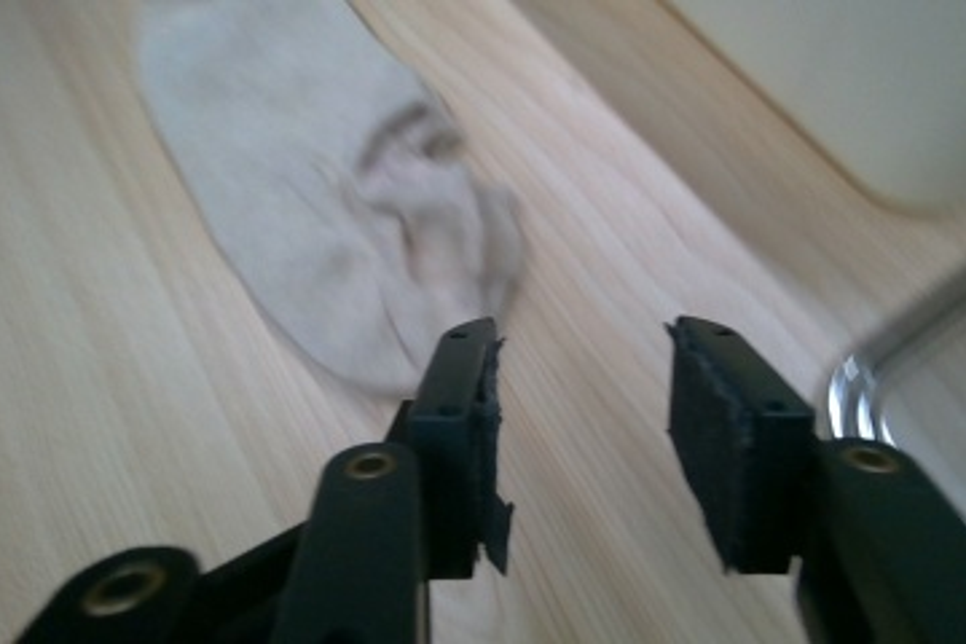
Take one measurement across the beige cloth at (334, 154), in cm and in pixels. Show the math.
True size ≈ 8.9 cm
Endpoints: (216, 241), (424, 89)
Size in the image = √((424 - 216)² + (241 - 89)²) = 258 px
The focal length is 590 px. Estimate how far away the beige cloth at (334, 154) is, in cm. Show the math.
Distance from the camera = focal length × true size / size in the image = 590 × 8.9 / 258 = 20.4 cm
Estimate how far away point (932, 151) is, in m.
0.151
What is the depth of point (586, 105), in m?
0.202
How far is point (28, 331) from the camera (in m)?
0.190
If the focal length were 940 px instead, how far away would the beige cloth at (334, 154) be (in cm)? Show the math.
Distance from the camera = focal length × true size / size in the image = 940 × 8.9 / 258 = 32.4 cm
